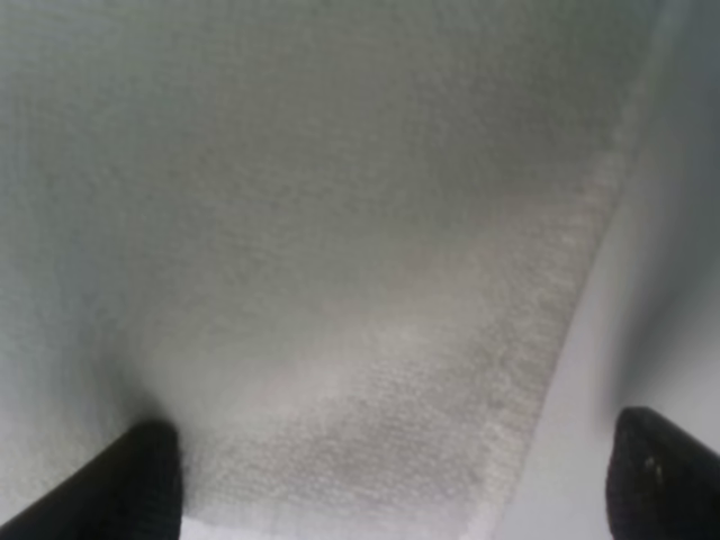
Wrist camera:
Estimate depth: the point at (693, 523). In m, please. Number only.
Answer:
0.087
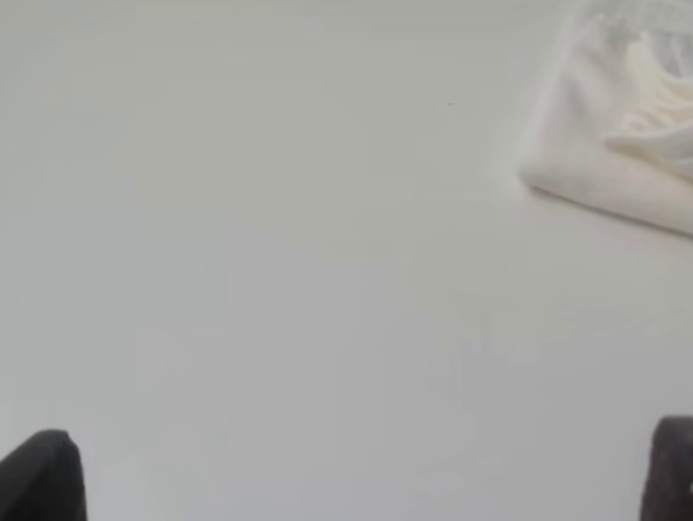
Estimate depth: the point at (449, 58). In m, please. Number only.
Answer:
0.578
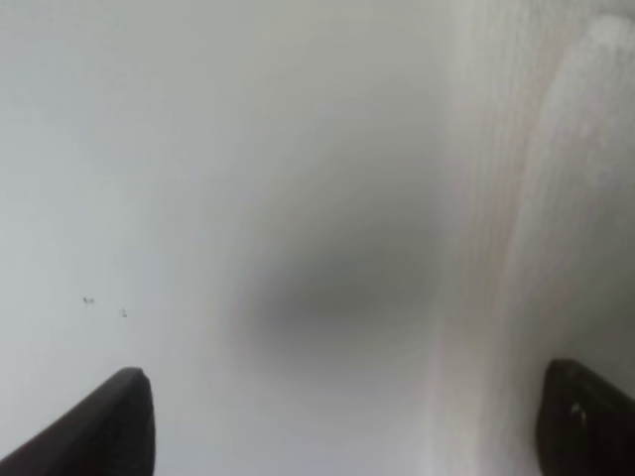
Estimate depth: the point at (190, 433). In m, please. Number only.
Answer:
0.159
